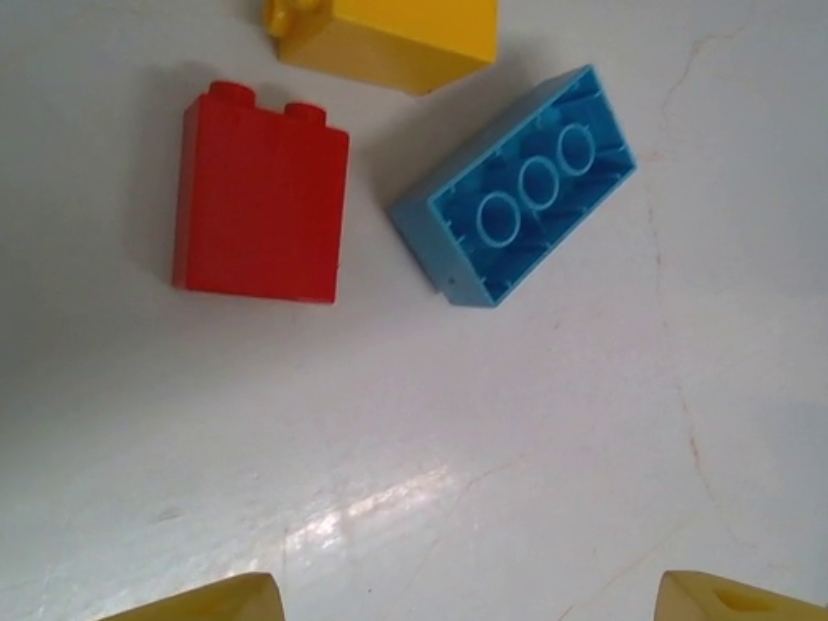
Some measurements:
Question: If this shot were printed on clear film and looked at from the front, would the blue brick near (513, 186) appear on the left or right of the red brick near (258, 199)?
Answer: right

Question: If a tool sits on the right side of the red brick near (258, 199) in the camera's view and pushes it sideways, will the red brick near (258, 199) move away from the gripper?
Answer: yes

